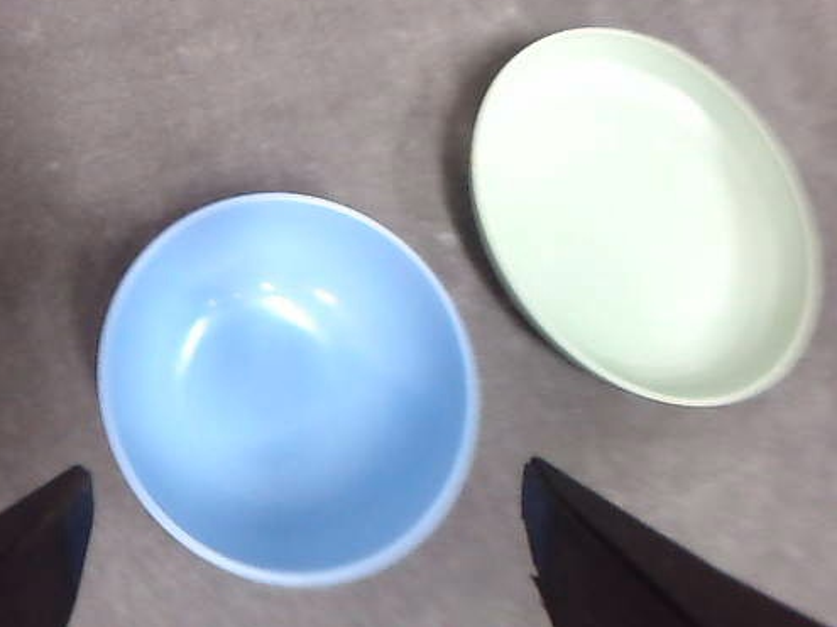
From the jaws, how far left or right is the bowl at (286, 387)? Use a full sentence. The horizontal offset in the image from the tool tip to the bowl is 1.1 cm to the left.
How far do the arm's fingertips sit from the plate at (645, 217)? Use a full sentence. The Euclidean distance from the gripper fingertips to the plate is 34.2 cm.
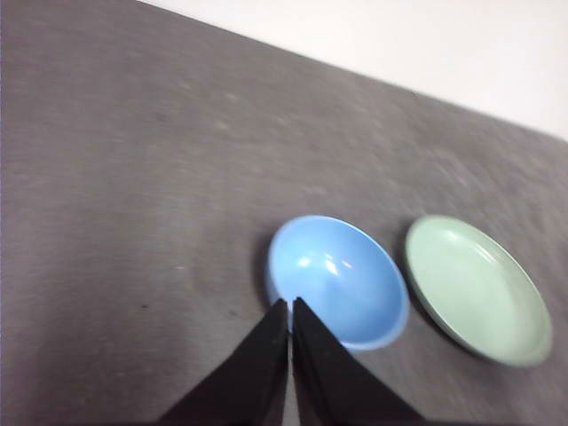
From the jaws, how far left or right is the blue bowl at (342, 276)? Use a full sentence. The horizontal offset in the image from the tool tip to the blue bowl at (342, 276) is 5.1 cm to the right.
